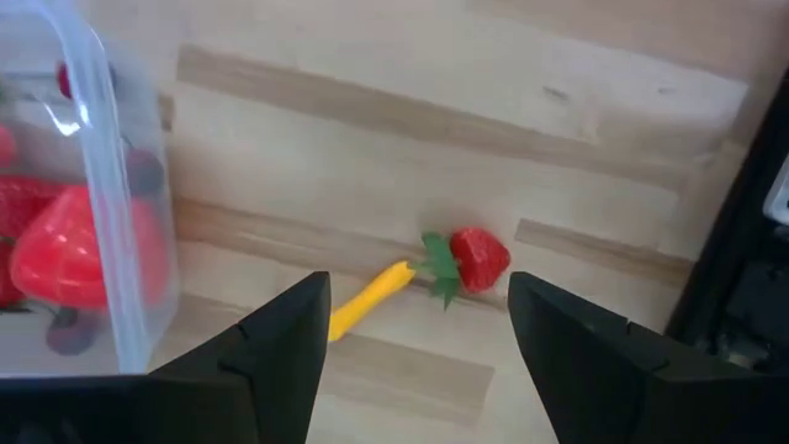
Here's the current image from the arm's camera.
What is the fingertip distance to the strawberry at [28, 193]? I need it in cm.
20.8 cm
